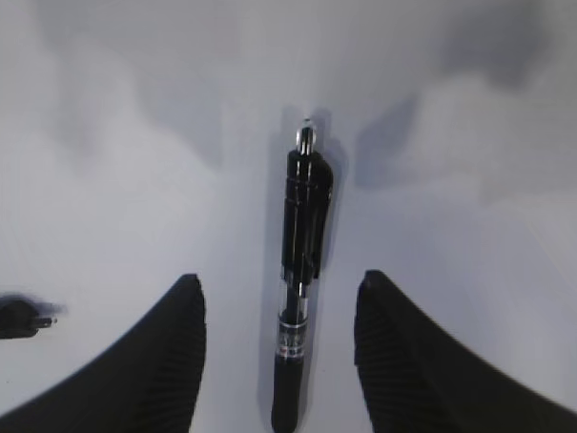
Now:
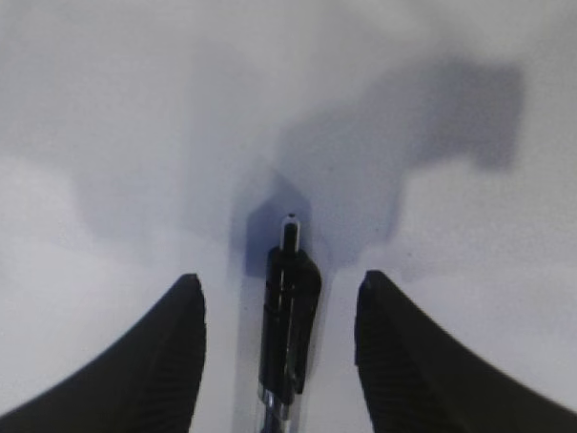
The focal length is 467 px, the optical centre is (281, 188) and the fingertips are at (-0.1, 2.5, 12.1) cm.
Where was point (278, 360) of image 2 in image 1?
[297, 243]
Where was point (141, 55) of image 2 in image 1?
out of view
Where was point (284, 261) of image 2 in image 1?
[300, 157]
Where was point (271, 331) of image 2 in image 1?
[291, 220]
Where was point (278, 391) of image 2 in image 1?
[297, 271]
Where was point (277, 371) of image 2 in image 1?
[296, 254]
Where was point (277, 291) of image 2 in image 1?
[295, 183]
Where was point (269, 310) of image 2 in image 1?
[289, 202]
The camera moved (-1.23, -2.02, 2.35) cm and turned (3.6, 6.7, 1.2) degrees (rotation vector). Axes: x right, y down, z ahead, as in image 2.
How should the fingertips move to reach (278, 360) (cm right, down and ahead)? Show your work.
In image 1: (297, 243)
Lens distortion: small
With the camera's turn undone = (297, 243) rotated by (-3.6, -6.7, -1.2) degrees = (244, 273)
Shift in y = 273 - 360 = -87 px
Pixels from centre = 273 - 188 = 85 px
Depth = (focal length * move down - pixels from centre * move ahead) / shift = (467 * (-2.02) - 85 * 2.35) / (-87) = (-943.34 - 199.75) / (-87) = -1143.09 / (-87) = 13.1 cm
Right of the camera = (x - centre x) * depth / focal length = (278 - 281) * 13.1 / 467 = -0.1 cm
Down from the camera = (y - centre y) * depth / focal length = (360 - 188) * 13.1 / 467 = 4.8 cm
From the fingertips = (right, down, depth) - fingertips = (-0.1, 4.8, 13.1) - (-0.1, 2.5, 12.1) = (0.0, 2.3, 1.0) cm
Between the fingers? no
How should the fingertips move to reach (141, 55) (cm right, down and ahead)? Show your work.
In image 1: out of view, so can't triangulate
Depth by eye ≈ 12.0 cm
Right of the camera = (x - centre x) * depth / focal length = (141 - 281) * 12.0 / 467 = -3.6 cm
Down from the camera = (y - centre y) * depth / focal length = (55 - 188) * 12.0 / 467 = -3.4 cm
From the fingertips = (right, down, depth) - fingertips = (-3.6, -3.4, 12.0) - (-0.1, 2.5, 12.1) = (-3.5, -5.9, -0.1) cm
Between the fingers? no
